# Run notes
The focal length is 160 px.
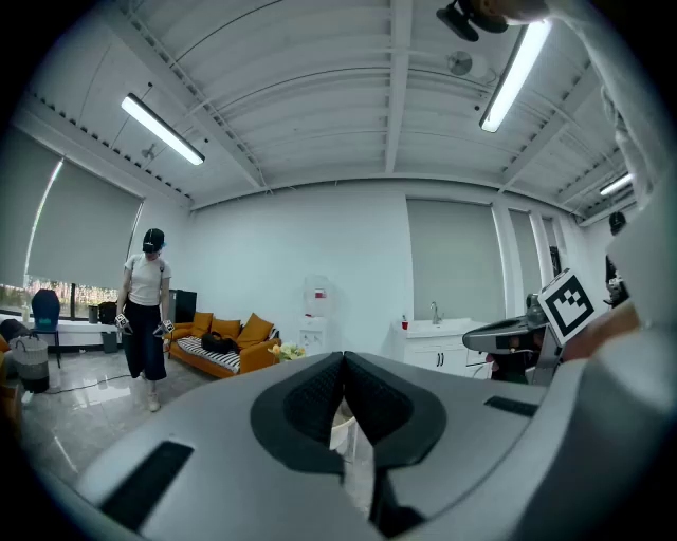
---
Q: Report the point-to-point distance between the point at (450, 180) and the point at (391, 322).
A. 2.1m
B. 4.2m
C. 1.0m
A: A
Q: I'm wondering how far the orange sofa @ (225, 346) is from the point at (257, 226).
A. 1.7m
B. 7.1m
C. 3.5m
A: A
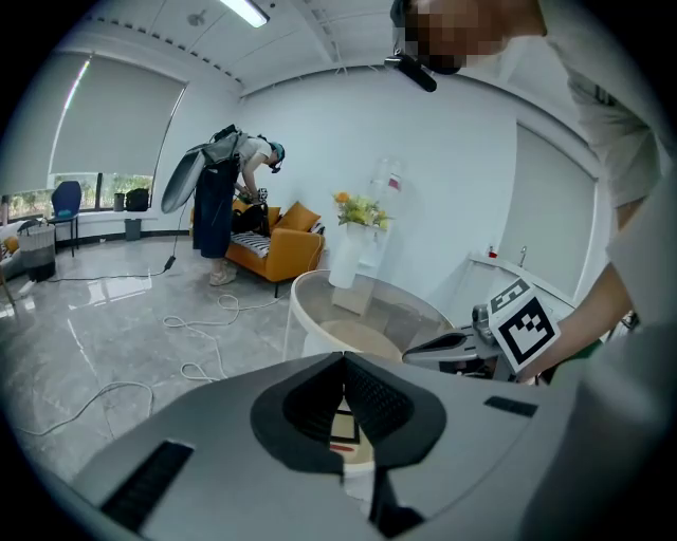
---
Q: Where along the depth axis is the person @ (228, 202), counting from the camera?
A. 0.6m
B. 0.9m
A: B
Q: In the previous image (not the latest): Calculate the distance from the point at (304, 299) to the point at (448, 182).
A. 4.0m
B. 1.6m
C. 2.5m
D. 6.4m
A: C
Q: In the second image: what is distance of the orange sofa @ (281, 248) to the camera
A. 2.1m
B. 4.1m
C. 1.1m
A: C
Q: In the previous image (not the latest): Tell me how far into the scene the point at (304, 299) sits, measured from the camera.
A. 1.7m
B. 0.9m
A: A
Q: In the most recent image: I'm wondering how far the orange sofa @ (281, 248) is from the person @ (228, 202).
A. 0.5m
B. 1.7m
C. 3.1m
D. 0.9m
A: A
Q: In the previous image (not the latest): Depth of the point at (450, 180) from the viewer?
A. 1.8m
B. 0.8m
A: A
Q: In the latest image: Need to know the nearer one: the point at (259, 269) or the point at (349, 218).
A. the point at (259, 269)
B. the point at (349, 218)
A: B
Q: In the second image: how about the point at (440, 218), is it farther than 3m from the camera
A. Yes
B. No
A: B
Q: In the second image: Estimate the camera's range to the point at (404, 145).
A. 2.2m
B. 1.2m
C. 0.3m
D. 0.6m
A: B
